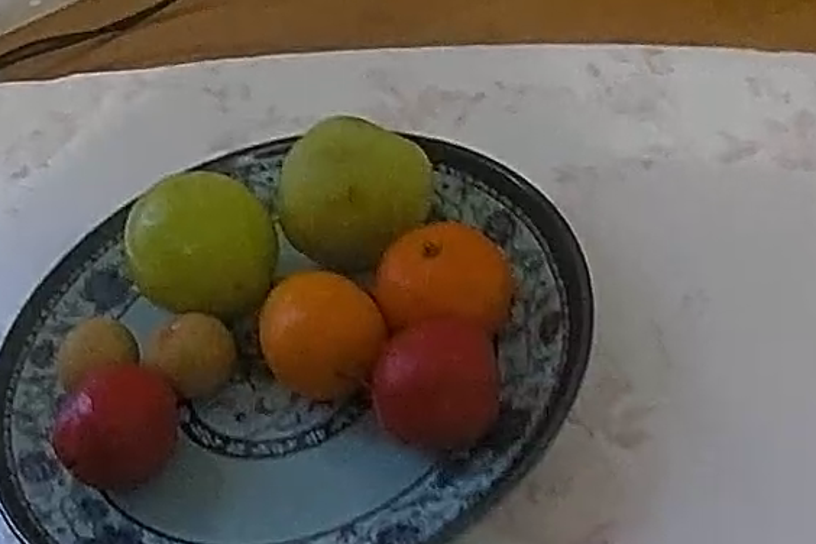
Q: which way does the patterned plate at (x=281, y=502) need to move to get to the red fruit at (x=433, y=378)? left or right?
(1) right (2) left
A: 1
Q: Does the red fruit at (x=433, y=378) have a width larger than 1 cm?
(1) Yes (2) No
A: 1
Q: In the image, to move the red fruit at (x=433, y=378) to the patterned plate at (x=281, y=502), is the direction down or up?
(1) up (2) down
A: 2
